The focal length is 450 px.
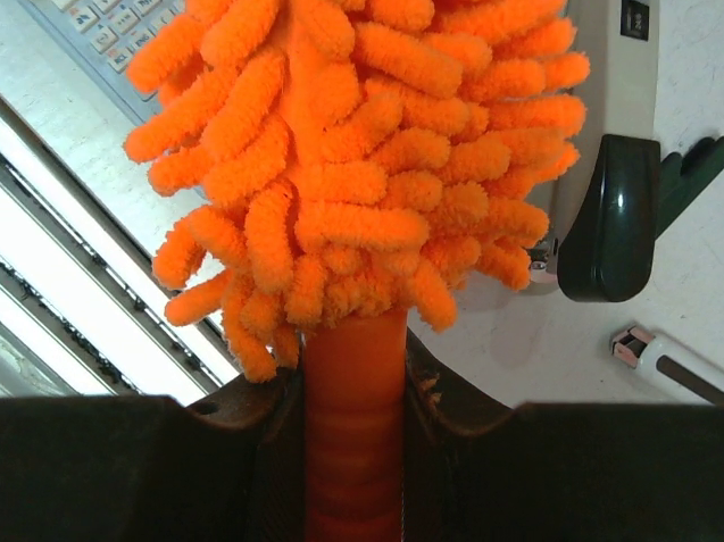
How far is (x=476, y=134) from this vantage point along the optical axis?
0.274ft

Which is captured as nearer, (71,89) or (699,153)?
(71,89)

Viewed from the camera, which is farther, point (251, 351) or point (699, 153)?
point (699, 153)

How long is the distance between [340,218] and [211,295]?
3.3 cm

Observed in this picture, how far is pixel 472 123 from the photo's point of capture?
0.082 metres

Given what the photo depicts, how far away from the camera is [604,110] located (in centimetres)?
17.2

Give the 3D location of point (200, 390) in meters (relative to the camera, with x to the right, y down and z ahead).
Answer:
(-0.075, 0.056, 0.209)

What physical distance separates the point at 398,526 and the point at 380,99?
94mm

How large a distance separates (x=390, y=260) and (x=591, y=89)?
147 mm

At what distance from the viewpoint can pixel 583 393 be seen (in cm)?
24.8

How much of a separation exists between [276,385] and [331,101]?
55mm

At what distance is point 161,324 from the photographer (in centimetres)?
20.5

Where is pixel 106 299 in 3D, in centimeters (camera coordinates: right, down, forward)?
(-11.1, 1.2, 19.5)

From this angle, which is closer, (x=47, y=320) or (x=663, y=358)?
(x=47, y=320)

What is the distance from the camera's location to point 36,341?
0.192 metres

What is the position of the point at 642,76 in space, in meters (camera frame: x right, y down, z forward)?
(0.109, -0.075, 0.174)

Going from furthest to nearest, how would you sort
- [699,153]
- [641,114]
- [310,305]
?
[699,153]
[641,114]
[310,305]

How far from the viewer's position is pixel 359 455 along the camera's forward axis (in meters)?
0.098

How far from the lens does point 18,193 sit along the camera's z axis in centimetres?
18.3

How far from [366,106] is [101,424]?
6.1 cm

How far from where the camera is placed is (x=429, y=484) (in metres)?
0.070

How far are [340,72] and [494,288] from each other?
17.4 cm

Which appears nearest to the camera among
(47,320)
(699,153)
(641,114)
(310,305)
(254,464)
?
(254,464)
